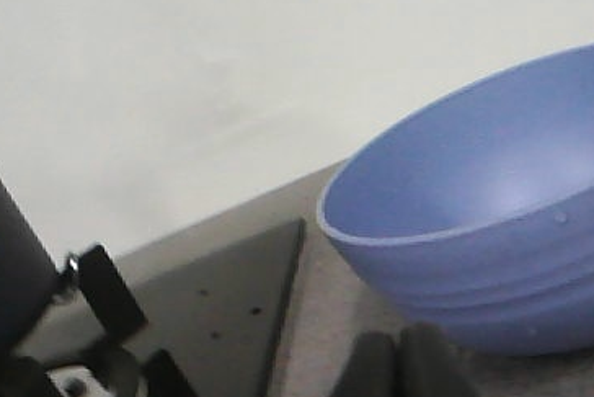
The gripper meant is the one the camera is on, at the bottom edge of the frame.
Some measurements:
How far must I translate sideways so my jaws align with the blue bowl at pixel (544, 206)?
1.5 inches to the right.
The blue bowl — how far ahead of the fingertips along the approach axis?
3.6 inches.
